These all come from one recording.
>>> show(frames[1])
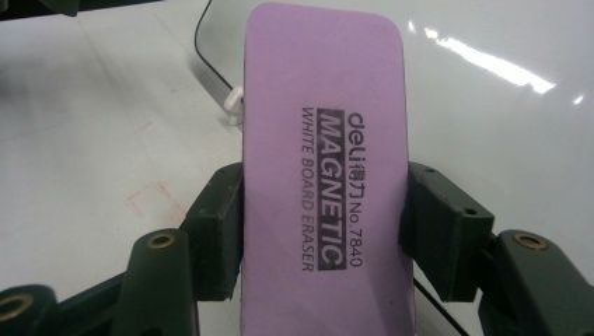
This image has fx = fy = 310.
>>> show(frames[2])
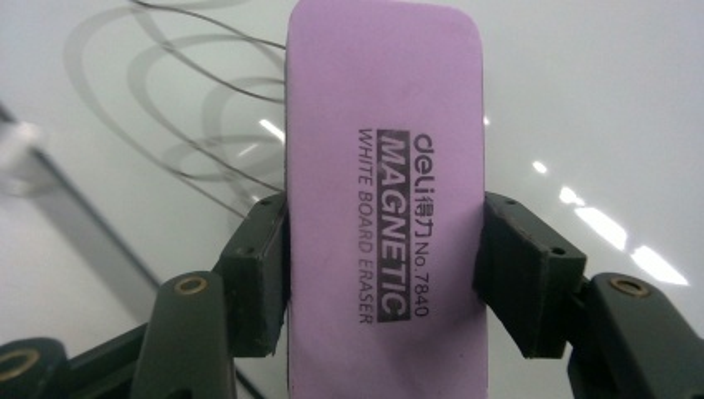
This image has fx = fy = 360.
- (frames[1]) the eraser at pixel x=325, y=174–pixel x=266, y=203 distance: 1.7 cm.
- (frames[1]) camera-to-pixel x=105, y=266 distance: 18.6 cm.
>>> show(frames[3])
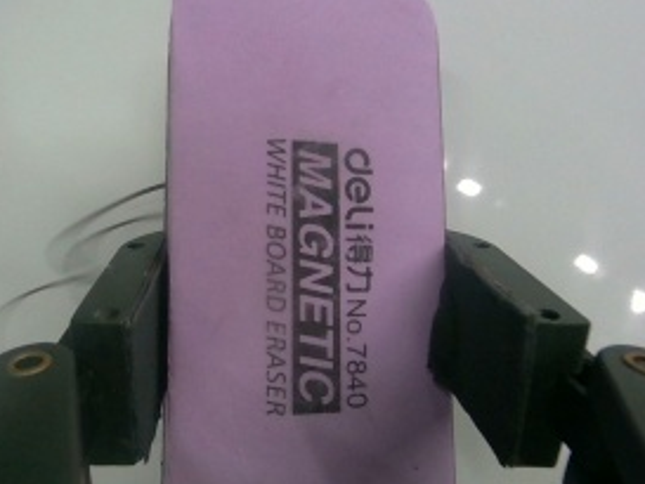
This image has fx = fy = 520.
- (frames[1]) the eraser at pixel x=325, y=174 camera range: 8.0 cm.
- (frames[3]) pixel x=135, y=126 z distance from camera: 13.6 cm.
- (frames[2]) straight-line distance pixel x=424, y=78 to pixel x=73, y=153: 14.0 cm.
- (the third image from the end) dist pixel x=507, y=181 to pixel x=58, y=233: 34.6 cm.
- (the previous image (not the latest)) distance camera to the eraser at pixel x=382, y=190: 8.3 cm.
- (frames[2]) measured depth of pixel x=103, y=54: 14.1 cm.
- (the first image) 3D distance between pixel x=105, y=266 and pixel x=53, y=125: 16.2 cm.
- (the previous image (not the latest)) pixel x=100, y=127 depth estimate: 14.0 cm.
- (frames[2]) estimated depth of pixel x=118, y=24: 14.1 cm.
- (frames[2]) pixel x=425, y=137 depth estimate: 8.4 cm.
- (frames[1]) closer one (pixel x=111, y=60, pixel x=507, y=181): Pixel x=507, y=181.
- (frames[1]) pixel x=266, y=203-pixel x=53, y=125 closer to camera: Pixel x=266, y=203.
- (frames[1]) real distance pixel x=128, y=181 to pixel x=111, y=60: 19.4 cm.
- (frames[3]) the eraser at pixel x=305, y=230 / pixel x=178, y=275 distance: 2.1 cm.
